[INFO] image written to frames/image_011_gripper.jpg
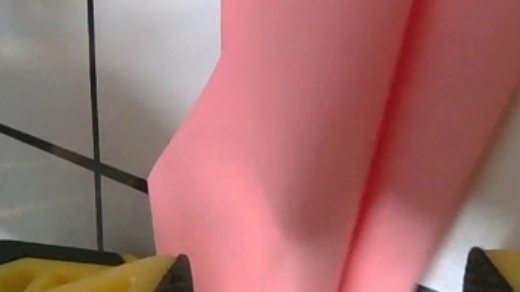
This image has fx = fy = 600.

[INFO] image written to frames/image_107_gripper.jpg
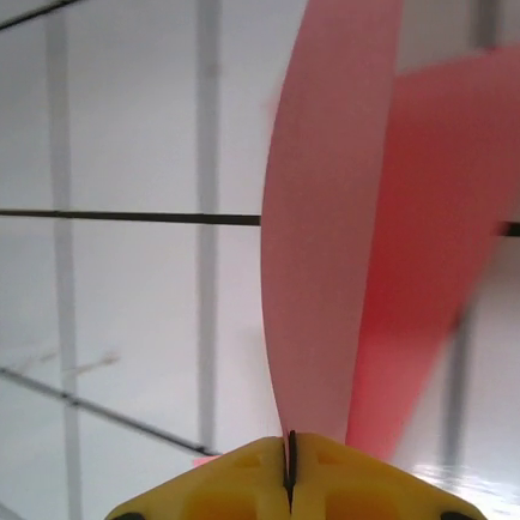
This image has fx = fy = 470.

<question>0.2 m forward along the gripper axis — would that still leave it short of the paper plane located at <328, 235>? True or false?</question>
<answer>false</answer>
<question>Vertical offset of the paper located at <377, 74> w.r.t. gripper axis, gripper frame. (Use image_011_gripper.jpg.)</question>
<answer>up: 0.025 m</answer>
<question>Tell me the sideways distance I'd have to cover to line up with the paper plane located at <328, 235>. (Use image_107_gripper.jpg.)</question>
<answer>right: 0.013 m</answer>
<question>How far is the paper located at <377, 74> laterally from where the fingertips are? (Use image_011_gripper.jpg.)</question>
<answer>right: 0.008 m</answer>
